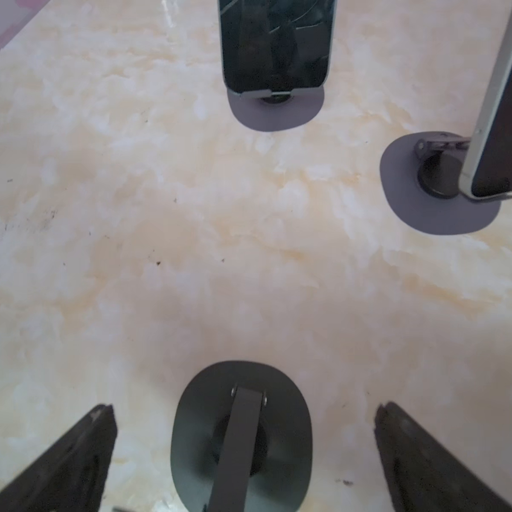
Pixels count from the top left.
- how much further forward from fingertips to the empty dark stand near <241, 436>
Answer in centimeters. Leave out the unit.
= 3.2
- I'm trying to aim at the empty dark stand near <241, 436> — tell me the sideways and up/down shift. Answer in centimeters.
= left: 0.1, then down: 5.6
